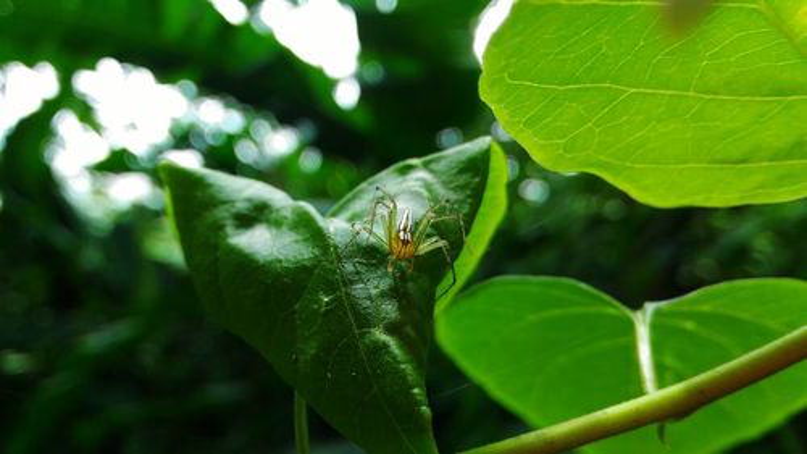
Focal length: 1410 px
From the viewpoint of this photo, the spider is 23.8 centimetres away.
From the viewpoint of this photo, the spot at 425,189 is 24.9 centimetres away.
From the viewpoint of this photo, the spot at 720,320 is 31.7 centimetres away.
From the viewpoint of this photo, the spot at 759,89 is 22.6 centimetres away.
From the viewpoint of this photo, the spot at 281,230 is 23.8 centimetres away.
